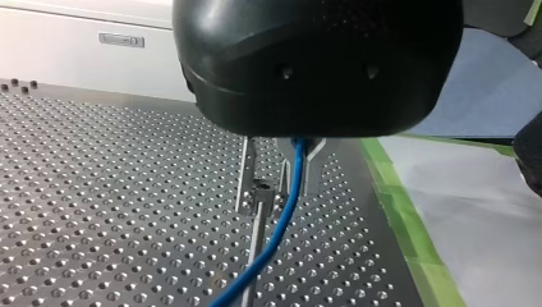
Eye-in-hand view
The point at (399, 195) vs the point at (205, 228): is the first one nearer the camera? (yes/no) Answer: No
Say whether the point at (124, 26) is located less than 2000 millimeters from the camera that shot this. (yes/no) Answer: Yes
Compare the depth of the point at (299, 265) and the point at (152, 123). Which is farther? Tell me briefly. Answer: The point at (152, 123) is farther.
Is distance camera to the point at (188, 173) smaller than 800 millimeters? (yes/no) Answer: Yes
